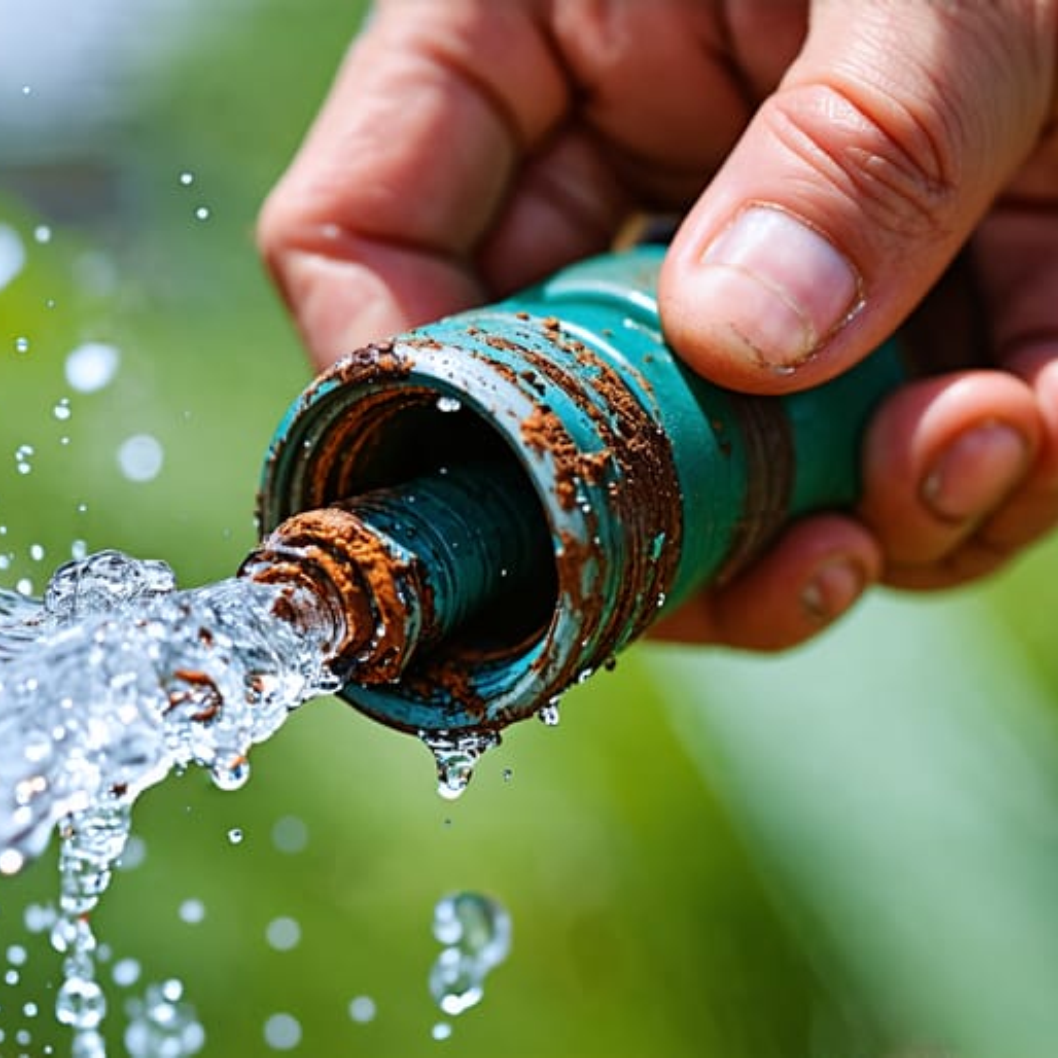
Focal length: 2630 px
Width-wise, the green pipe @ (538, 488) comes in at 4 centimetres.
The estimated depth of the green pipe @ (538, 488) from the camera is 25 centimetres.
